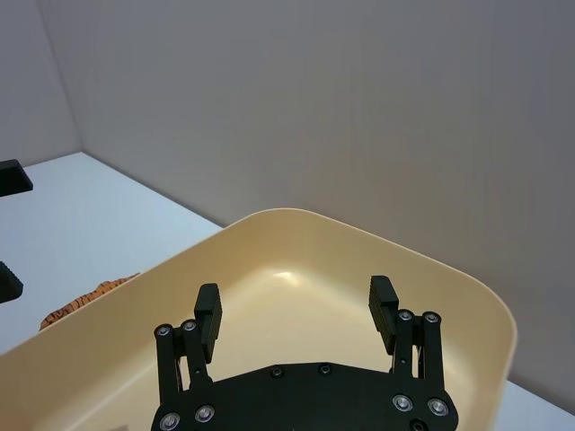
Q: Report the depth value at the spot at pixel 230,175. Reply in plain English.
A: By my estimate, the spot at pixel 230,175 is 41.9 centimetres from the camera.
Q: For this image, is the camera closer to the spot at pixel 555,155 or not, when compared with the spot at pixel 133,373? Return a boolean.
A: true
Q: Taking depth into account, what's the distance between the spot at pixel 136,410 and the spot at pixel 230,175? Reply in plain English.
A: The spot at pixel 136,410 and the spot at pixel 230,175 sit about 25.3 centimetres from each other.
